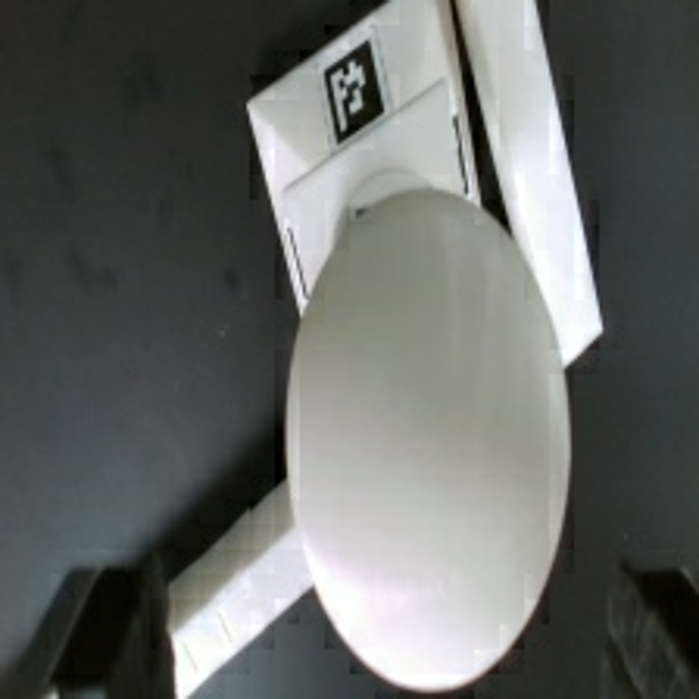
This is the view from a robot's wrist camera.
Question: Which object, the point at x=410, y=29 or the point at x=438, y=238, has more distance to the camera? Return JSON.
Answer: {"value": "point at x=410, y=29"}

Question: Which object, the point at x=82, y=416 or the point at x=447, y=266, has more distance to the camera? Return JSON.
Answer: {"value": "point at x=82, y=416"}

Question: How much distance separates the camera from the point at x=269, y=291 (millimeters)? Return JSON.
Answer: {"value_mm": 231}

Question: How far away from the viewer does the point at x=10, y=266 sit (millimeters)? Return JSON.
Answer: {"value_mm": 224}

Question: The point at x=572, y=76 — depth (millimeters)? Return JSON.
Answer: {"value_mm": 214}

